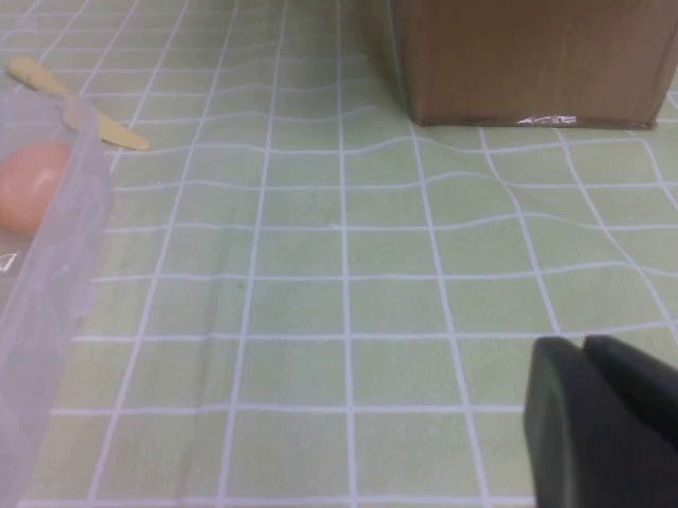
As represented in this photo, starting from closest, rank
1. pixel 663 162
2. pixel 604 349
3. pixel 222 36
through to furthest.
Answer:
pixel 604 349, pixel 663 162, pixel 222 36

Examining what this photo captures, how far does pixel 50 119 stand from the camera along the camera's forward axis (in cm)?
36.0

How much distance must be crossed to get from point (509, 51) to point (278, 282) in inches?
8.18

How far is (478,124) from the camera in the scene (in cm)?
43.0

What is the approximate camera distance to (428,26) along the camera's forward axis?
385mm

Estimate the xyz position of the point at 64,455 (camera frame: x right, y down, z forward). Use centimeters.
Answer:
(-10.4, 7.6, 25.1)

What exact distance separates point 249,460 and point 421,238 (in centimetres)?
15.4

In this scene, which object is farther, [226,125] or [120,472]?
[226,125]

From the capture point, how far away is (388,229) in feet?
1.154

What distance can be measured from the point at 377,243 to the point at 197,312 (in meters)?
0.102

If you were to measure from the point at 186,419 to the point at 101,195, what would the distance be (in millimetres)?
161

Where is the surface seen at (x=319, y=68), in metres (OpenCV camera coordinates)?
(-0.009, -0.150, 0.499)

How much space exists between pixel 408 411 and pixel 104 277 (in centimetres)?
16.8

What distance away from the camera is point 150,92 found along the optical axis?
1.554 feet

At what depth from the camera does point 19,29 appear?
57.0cm

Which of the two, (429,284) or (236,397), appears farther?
(429,284)

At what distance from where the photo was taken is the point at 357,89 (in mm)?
471

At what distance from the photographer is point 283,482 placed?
0.789 feet

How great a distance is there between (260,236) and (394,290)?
0.083 m

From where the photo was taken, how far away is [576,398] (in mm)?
89

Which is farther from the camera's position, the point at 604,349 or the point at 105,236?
the point at 105,236

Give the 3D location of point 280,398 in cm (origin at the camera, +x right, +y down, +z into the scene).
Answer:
(-2.1, 5.8, 26.9)

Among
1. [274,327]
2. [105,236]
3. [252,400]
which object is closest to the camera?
[252,400]
